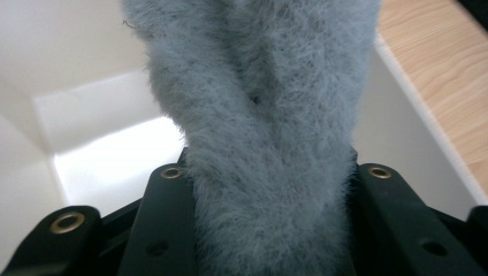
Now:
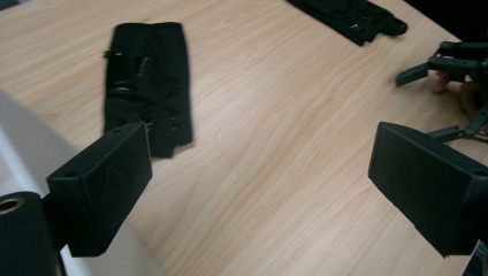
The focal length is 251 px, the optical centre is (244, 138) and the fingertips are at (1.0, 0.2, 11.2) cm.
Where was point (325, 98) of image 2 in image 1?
[452, 74]
